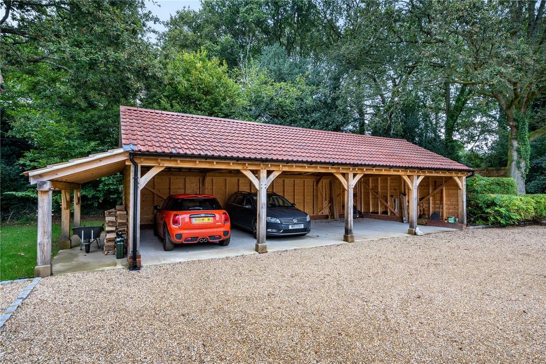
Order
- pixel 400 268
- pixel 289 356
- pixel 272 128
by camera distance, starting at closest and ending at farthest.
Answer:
pixel 289 356
pixel 400 268
pixel 272 128

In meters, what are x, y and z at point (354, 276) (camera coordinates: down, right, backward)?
(1.84, 1.59, -5.42)

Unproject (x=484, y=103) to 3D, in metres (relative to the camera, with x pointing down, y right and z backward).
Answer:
(-3.97, 10.66, -13.95)

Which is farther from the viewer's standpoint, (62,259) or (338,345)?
(62,259)

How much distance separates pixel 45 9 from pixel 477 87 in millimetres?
18509

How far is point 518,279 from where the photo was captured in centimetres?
529

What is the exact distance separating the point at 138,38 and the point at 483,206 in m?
15.3

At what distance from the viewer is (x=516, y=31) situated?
1379cm

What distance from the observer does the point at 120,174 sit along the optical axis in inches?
573

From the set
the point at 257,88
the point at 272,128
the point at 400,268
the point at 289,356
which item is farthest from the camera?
the point at 257,88

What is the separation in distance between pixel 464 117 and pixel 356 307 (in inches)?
896

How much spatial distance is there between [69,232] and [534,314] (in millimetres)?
10065

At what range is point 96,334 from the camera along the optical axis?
3.21 meters

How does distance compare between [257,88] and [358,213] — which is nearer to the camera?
[358,213]

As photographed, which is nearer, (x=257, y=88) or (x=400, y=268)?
(x=400, y=268)

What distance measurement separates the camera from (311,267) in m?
6.02

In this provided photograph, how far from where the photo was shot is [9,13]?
9.45 m

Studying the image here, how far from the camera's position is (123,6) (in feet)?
33.3

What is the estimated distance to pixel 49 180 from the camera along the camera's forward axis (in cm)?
522

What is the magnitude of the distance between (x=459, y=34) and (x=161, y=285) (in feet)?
50.5

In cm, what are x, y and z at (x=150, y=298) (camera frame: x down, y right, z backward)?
(180, -190, -429)

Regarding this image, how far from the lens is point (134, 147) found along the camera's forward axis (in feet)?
19.3

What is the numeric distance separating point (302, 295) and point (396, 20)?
16.0m
